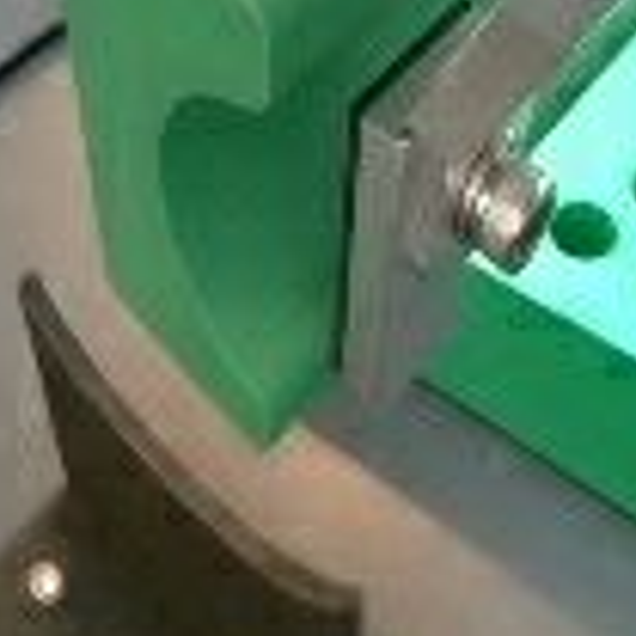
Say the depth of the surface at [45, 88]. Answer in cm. 43.7 centimetres
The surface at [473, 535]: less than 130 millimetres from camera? Nope
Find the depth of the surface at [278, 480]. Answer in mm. 318 millimetres
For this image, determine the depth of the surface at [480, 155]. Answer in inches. 4.4 inches
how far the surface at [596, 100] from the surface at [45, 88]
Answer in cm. 24.1 centimetres
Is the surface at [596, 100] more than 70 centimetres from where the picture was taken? Nope
